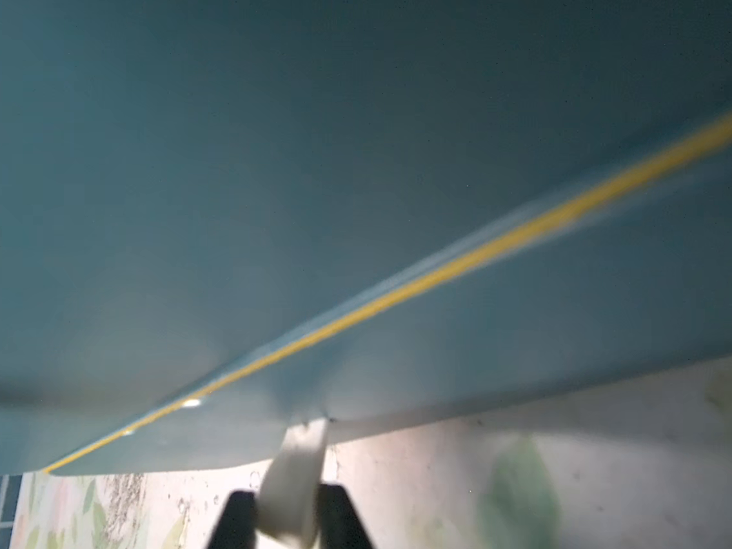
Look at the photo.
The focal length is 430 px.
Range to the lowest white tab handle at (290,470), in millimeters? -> 102 millimeters
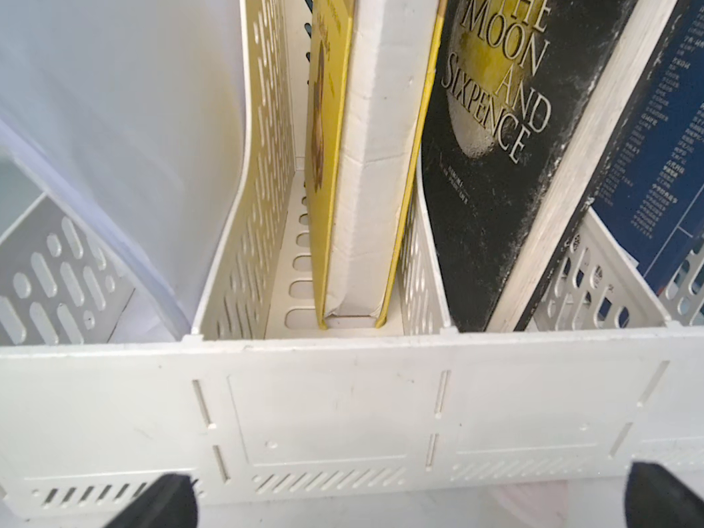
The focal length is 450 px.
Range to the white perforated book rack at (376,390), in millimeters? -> 158 millimeters
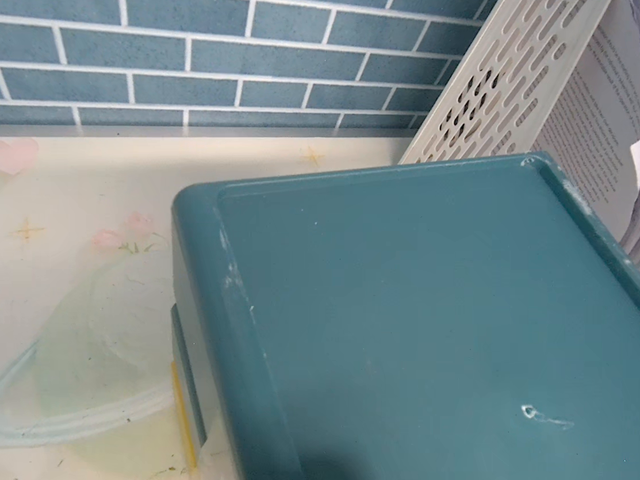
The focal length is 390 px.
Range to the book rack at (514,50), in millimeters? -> 377 millimeters
